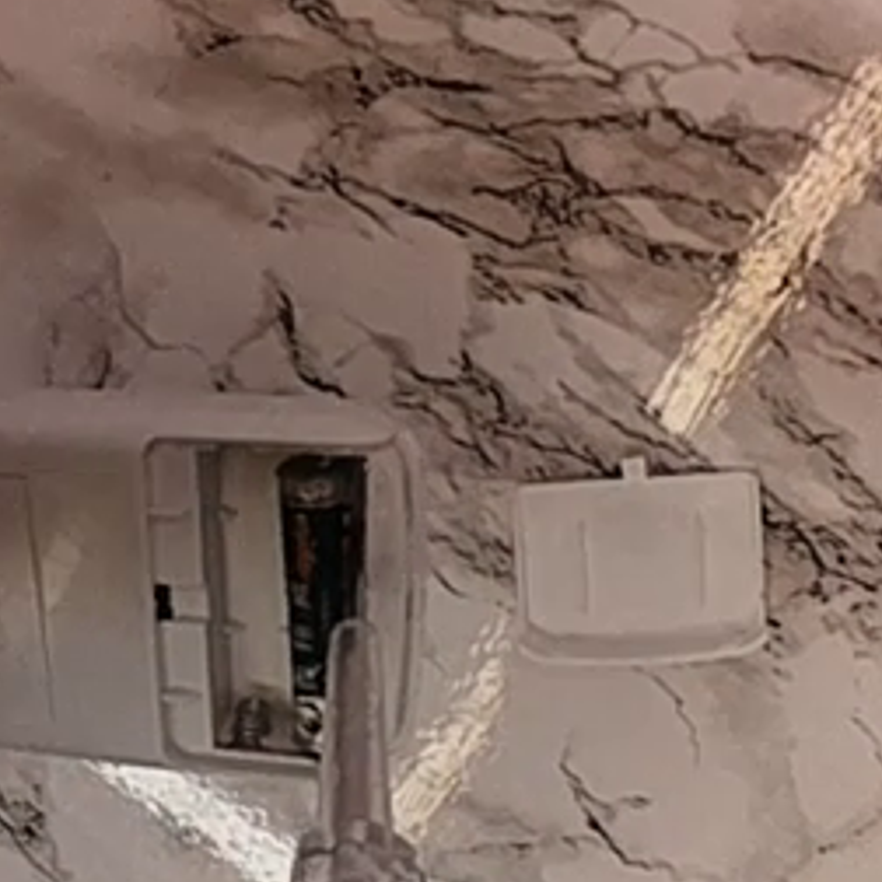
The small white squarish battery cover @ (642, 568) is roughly 48 millimetres across.
